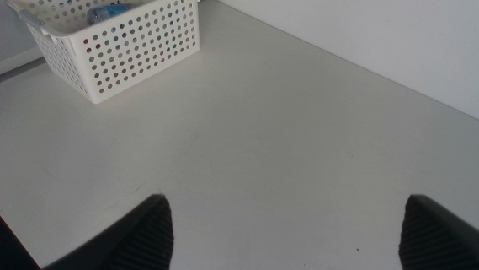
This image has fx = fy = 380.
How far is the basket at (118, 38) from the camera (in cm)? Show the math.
Actual span ~ 27.3 cm
Edges: (38, 45), (197, 20)
Apparent span = sqrt((197 - 38)**2 + (45 - 20)**2) = 161 px
Depth = focal length * actual span / apparent span = 380 * 27.3 / 161 = 64.4 cm
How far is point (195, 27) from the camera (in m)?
0.74
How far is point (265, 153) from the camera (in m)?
0.58
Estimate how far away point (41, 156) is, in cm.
57.1
